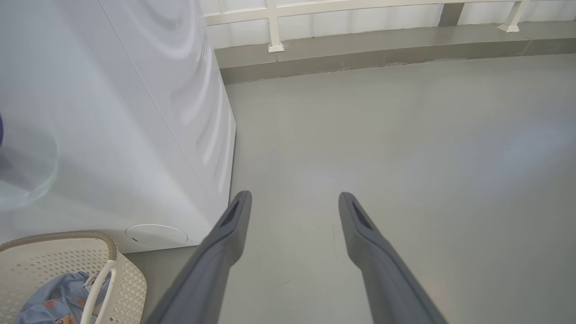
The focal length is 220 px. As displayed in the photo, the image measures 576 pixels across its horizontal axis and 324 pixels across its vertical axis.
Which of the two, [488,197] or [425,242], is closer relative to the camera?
[425,242]

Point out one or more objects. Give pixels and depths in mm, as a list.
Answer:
- low white railing [275, 27]: 867 mm
- basket [54, 238]: 363 mm

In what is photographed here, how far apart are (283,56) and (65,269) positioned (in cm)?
94.2

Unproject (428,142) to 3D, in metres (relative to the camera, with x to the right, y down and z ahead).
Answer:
(0.388, -0.057, 0.606)

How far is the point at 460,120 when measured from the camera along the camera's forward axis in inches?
25.82

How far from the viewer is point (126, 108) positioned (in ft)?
0.720

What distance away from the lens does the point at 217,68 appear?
0.560 metres

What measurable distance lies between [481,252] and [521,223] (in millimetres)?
124

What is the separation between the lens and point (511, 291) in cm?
34.6

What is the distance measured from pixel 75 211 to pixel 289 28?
103.2 cm

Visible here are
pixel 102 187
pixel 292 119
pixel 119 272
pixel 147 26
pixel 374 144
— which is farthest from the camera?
pixel 292 119

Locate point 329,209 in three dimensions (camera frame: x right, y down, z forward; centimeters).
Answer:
(9.1, 10.6, 49.4)

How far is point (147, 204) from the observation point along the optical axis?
0.333 meters

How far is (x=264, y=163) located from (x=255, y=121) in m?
0.210

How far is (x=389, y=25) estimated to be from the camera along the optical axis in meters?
1.041

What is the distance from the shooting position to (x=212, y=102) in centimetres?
48.9

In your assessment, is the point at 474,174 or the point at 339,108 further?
the point at 339,108

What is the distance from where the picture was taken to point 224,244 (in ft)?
0.240
